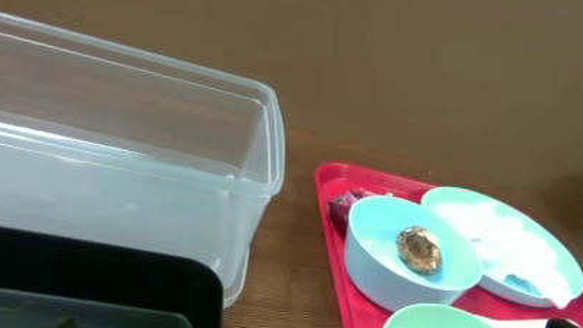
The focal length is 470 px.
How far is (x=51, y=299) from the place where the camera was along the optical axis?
29.1cm

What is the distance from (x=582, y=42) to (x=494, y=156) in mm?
185

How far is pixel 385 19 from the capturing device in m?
0.56

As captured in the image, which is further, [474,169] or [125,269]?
[474,169]

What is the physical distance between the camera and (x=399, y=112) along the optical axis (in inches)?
24.68

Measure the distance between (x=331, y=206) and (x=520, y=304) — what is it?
0.650 ft

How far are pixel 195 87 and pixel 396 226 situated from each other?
22.2 centimetres

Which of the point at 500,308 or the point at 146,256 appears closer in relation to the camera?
the point at 146,256

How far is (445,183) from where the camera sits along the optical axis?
622 millimetres

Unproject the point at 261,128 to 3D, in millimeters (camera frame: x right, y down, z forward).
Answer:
(-25, -30, 405)

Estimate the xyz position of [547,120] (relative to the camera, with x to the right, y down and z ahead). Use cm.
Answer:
(36.2, -6.2, 64.1)

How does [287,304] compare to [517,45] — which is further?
[517,45]

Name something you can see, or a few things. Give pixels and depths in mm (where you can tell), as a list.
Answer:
- clear bin (71, 147)
- plate (554, 248): 508 mm

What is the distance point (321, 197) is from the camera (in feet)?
1.57

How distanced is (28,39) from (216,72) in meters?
0.15

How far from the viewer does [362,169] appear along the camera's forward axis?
1.779 ft

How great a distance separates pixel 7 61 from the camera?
403 millimetres

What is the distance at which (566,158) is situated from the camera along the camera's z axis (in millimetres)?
675
